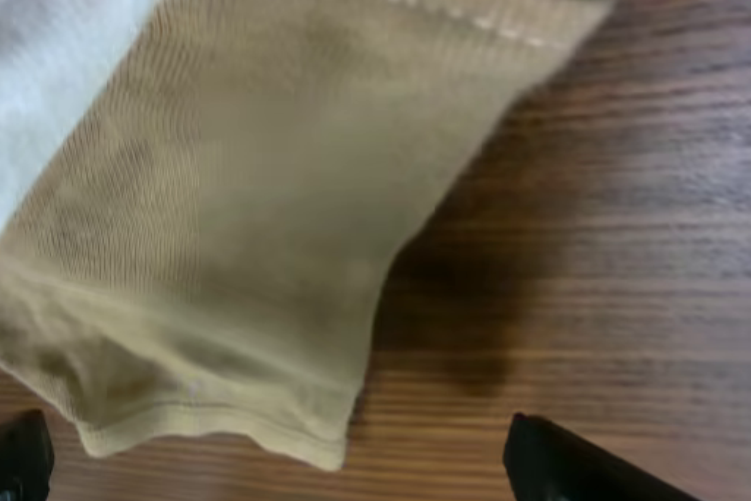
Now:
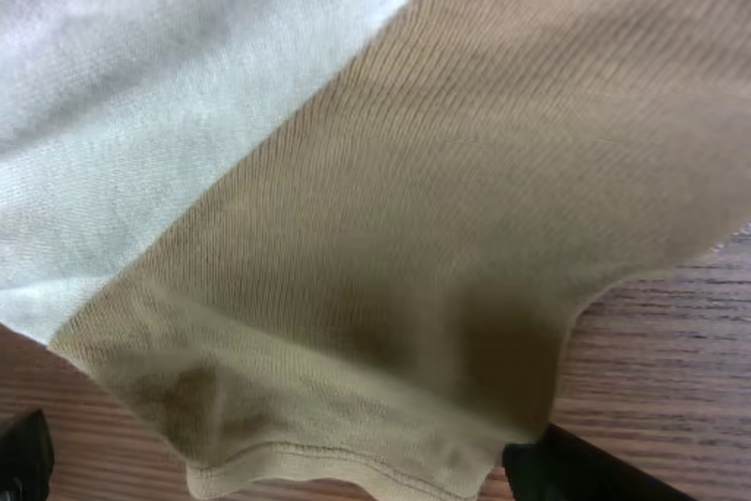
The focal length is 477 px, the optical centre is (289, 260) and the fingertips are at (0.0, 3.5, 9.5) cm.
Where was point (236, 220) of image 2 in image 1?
[68, 203]
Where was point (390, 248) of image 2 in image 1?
[206, 224]
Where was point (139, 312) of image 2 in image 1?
[14, 290]
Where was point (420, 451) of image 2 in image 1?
[291, 404]
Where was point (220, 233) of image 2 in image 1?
[58, 216]
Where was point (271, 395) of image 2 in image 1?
[152, 360]
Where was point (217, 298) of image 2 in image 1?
[71, 273]
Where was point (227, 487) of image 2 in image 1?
[123, 443]
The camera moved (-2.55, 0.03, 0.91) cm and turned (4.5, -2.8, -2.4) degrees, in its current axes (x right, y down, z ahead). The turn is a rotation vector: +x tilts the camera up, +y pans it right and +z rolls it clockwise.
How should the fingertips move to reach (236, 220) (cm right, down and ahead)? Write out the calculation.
Match in image 1: (68, 203)
Lens distortion: small
Without the rotation = (68, 203) rotated by (-4.5, 2.8, 2.4) degrees = (99, 233)
Shift in x = 99 - 236 = -137 px
Pixels from centre = 99 - 289 = -190 px
Depth = (focal length * move right - pixels from centre * move ahead) / shift = (477 * (-2.55) - (-190) * 0.91) / (-137) = (-1216.35 - (-172.9)) / (-137) = -1043.45 / (-137) = 7.6 cm
Right of the camera = (x - centre x) * depth / focal length = (236 - 289) * 7.6 / 477 = -0.8 cm
Down from the camera = (y - centre y) * depth / focal length = (220 - 260) * 7.6 / 477 = -0.6 cm
From the fingertips = (right, down, depth) - fingertips = (-0.8, -0.6, 7.6) - (0.0, 3.5, 9.5) = (-0.8, -4.1, -1.9) cm
Would closing now pinch that exact spot? no
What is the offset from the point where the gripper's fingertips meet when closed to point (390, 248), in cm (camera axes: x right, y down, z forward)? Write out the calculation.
Match in image 1: (206, 224)
Lens distortion: small
Without the rotation = (206, 224) rotated by (-4.5, 2.8, 2.4) degrees = (231, 259)
Shift in x = 231 - 390 = -159 px
Pixels from centre = 231 - 289 = -58 px
Depth = (focal length * move right - pixels from centre * move ahead) / shift = (477 * (-2.55) - (-58) * 0.91) / (-159) = (-1216.35 - (-52.78)) / (-159) = -1163.57 / (-159) = 7.3 cm
Right of the camera = (x - centre x) * depth / focal length = (390 - 289) * 7.3 / 477 = 1.5 cm
Down from the camera = (y - centre y) * depth / focal length = (248 - 260) * 7.3 / 477 = -0.2 cm
From the fingertips = (right, down, depth) - fingertips = (1.5, -0.2, 7.3) - (0.0, 3.5, 9.5) = (1.5, -3.7, -2.2) cm
Would closing now pinch that exact spot? no
